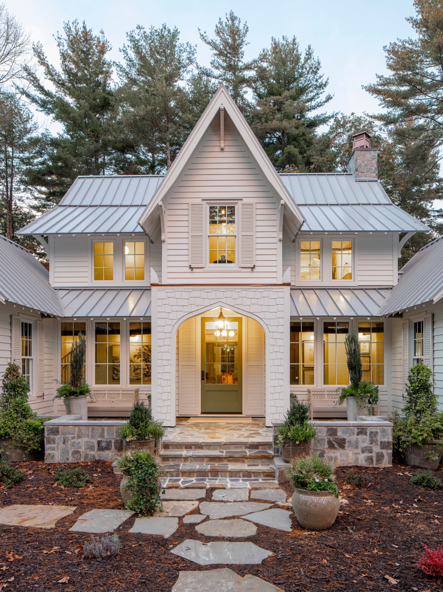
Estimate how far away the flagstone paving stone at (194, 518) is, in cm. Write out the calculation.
Endpoints: (182, 518), (206, 518)
Real size ≈ 30.0 cm
Size in the image = 206 − 182 = 24 px
Focal length ≈ 460 px
Distance = focal length × real size / size in the image = 460 × 30.0 / 24 = 575.0 cm
